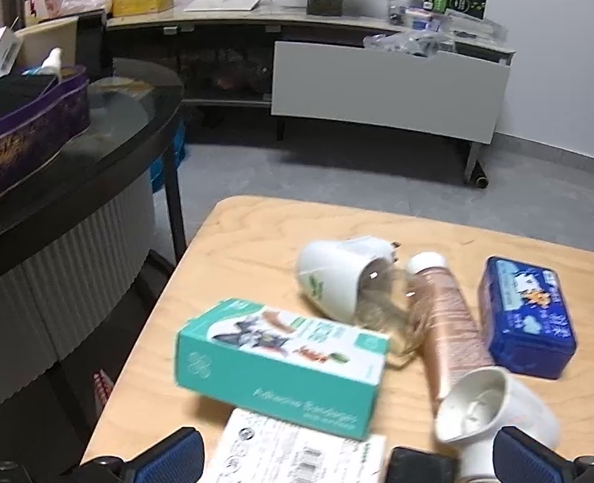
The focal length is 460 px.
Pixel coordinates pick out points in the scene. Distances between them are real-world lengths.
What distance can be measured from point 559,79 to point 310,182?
968 mm

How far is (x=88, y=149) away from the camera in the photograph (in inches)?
14.70

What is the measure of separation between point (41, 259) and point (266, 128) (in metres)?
1.250

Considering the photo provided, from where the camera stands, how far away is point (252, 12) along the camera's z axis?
1.217 meters

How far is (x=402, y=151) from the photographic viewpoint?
4.737 feet

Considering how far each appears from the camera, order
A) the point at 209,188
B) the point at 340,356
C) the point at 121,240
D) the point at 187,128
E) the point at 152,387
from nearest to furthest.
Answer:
the point at 340,356
the point at 152,387
the point at 121,240
the point at 209,188
the point at 187,128

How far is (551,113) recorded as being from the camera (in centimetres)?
144.2

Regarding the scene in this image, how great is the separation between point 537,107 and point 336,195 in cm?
87.2

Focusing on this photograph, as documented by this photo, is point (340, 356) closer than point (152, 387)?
Yes

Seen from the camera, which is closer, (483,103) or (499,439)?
(499,439)

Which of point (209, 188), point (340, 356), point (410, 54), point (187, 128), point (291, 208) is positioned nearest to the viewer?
point (340, 356)

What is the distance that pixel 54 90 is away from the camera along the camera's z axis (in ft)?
1.108

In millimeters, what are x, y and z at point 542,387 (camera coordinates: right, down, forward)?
(154, 87, 249)

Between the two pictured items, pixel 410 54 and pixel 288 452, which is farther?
pixel 410 54

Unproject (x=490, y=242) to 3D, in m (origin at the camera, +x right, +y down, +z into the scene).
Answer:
(0.166, -0.003, 0.377)

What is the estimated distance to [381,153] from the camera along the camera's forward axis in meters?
1.422

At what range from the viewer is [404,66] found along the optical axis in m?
1.054

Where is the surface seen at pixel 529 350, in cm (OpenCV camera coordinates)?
(14.0, 6.2, 24.8)

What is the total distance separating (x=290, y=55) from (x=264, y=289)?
904 mm

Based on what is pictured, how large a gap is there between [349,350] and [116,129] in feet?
1.081

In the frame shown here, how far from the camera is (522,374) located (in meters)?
0.256

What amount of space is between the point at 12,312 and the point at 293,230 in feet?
0.816

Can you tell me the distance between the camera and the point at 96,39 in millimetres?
567
